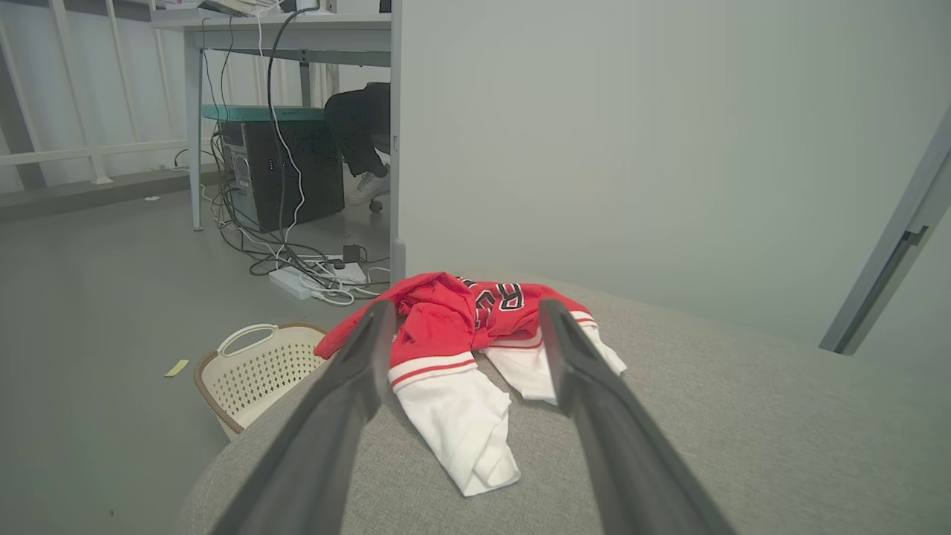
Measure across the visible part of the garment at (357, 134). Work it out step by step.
True size ≈ 40.2 cm
Opposite edges: (357, 91), (357, 174)
Size in the image = 174 - 91 = 83 px
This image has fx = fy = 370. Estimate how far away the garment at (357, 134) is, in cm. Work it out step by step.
Distance = focal length * true size / size in the image = 370 * 40.2 / 83 = 179.2 cm
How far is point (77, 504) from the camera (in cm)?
54.0
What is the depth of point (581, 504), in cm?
23.4
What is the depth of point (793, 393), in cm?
34.0
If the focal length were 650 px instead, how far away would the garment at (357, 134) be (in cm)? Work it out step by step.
Distance = focal length * true size / size in the image = 650 * 40.2 / 83 = 314.8 cm
